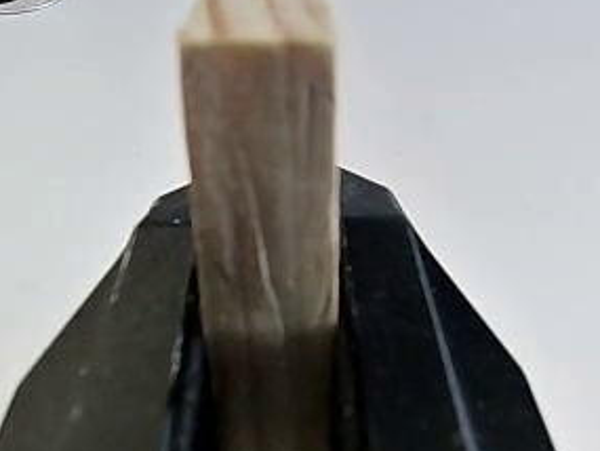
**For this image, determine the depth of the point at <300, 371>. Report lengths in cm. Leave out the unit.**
6.6

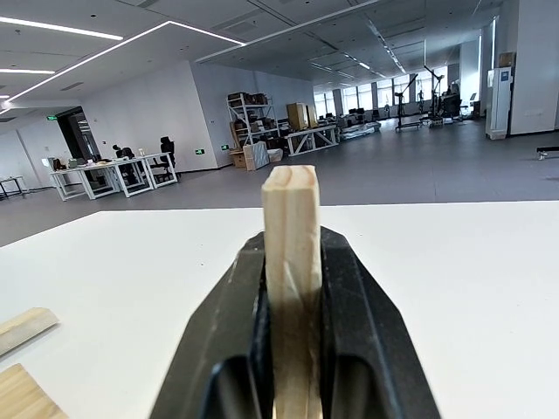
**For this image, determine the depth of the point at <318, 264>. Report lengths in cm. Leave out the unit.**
6.4

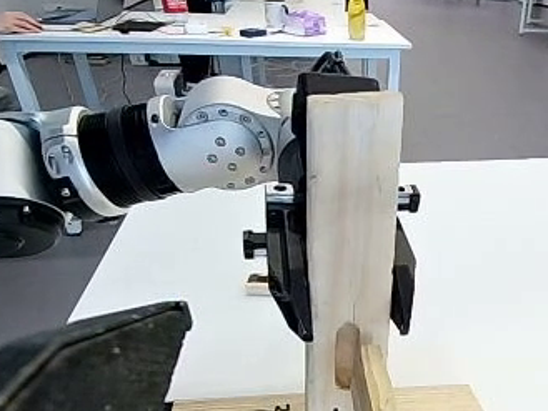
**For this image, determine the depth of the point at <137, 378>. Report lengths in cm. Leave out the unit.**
8.6

